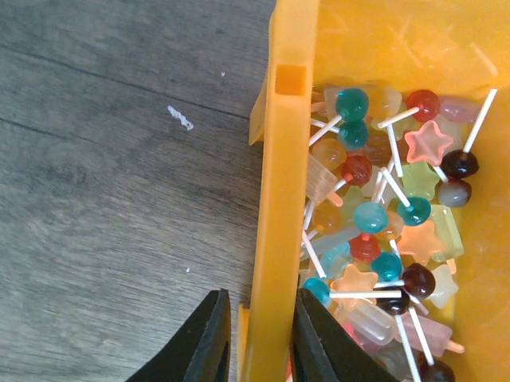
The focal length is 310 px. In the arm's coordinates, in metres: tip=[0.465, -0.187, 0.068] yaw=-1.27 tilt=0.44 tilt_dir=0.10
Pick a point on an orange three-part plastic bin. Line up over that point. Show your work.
Orange three-part plastic bin: pixel (447, 47)
Going straight down, the gripper lands at: (260, 307)
Offset right in the image ≈ 0.071 m
Offset up in the image ≈ 0.088 m
Image right, in the arm's axes = (cos(yaw), sin(yaw)) = (cos(-1.27), sin(-1.27)) = (0.296, -0.955)
Image up, in the arm's axes = (-sin(yaw), cos(yaw)) = (0.955, 0.296)
Move = offset right × image right + offset up × image up = 0.071 × (0.296, -0.955) + 0.088 × (0.955, 0.296) = (0.105, -0.042) m
Target = tip + move = (0.465, -0.187) + (0.105, -0.042) = (0.570, -0.229) m
Length of the move = √(0.105² + (-0.042)²) = 0.113 m
Already lined up (within 0.02 m)? 0.113 ≥ 0.02, so no
